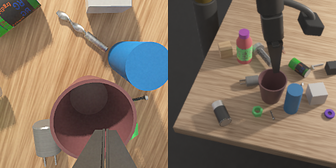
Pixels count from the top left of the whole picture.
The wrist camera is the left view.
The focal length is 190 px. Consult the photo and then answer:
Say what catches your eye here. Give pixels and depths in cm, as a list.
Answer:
- bolt (143,97): 23.3 cm
- charger (44,141): 22.0 cm
- battery (4,10): 18.0 cm
- cup (91,114): 23.7 cm
- cylinder (141,63): 14.2 cm

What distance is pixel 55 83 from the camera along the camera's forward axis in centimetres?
23.1

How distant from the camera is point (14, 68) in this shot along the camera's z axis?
225 millimetres

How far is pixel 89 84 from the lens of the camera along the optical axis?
0.228m

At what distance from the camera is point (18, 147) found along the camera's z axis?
0.814 feet
